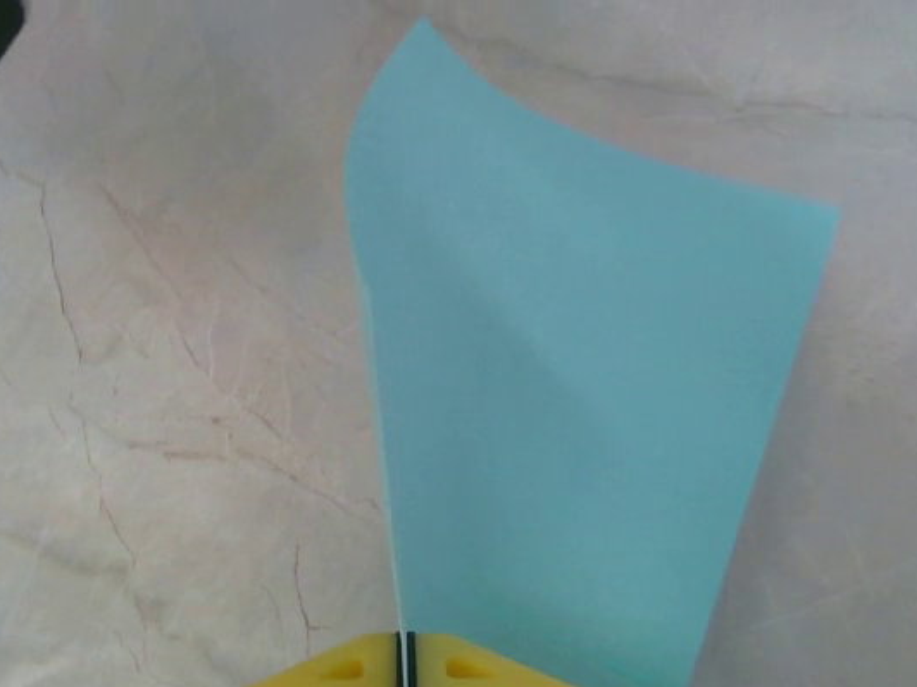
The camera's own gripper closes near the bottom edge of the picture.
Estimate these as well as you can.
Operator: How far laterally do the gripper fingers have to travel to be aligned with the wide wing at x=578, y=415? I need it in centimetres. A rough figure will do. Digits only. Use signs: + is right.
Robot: +4
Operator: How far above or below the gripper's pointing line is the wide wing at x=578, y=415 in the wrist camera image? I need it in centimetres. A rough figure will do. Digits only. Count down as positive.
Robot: -1
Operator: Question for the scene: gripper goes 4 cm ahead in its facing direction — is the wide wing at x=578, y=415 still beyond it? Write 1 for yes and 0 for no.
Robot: 1
